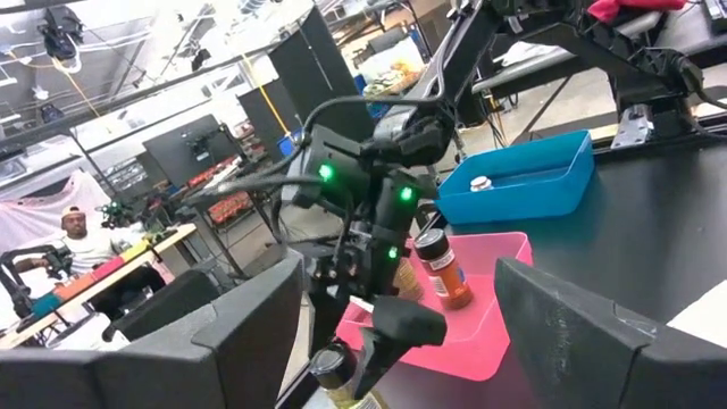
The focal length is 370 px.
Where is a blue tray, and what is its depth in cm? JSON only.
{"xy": [539, 170], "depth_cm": 72.5}
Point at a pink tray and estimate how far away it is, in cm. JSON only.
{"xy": [468, 358], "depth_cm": 36.8}
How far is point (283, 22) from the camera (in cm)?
498.6
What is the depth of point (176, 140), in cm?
296.0
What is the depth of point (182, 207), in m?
3.025
